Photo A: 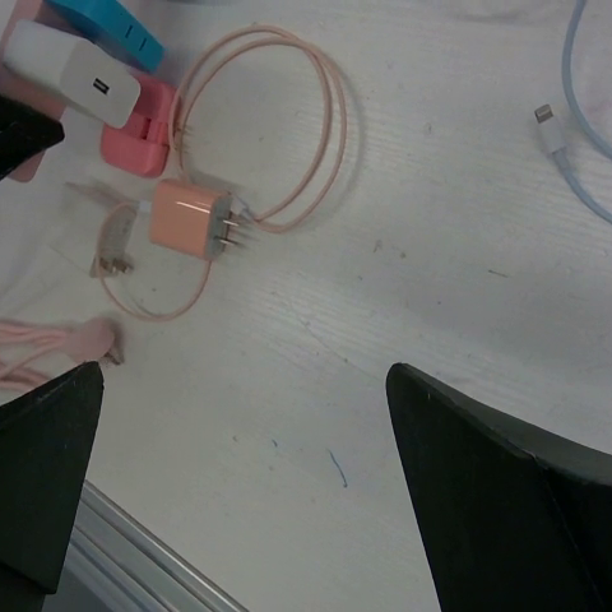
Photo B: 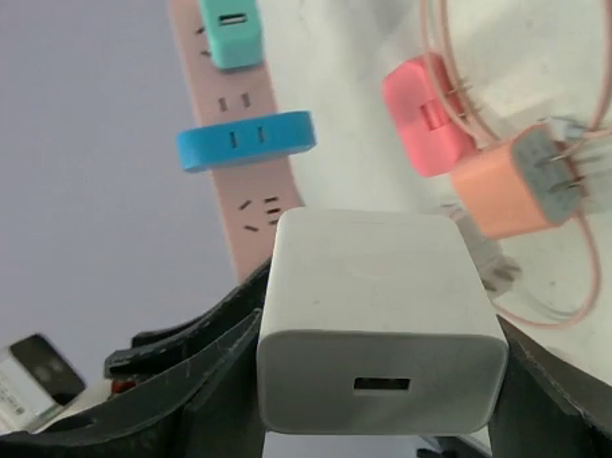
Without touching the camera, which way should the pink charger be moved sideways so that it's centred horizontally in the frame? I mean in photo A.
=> right
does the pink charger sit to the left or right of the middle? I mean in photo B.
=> right
